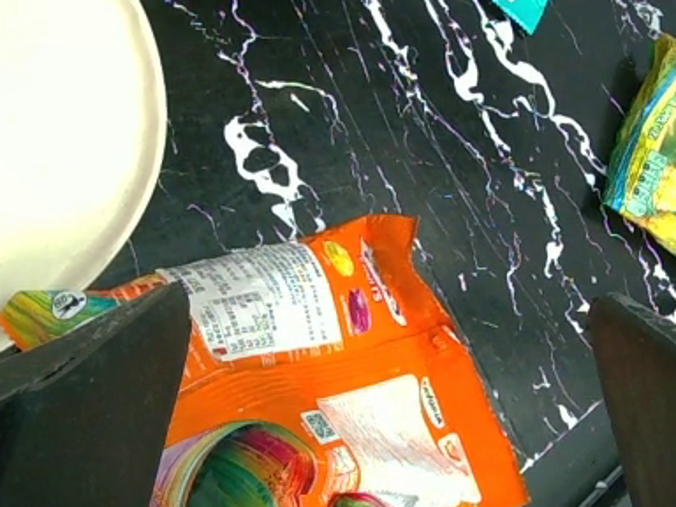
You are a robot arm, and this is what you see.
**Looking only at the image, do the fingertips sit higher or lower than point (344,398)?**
higher

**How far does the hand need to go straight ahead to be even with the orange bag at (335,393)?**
roughly 28 millimeters

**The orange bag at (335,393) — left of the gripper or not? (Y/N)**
Y

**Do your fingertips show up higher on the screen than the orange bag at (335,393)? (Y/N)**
Y

